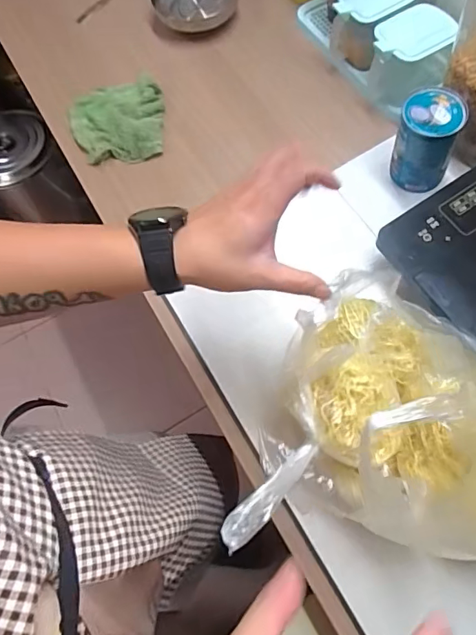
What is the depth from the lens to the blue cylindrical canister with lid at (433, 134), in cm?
59.1
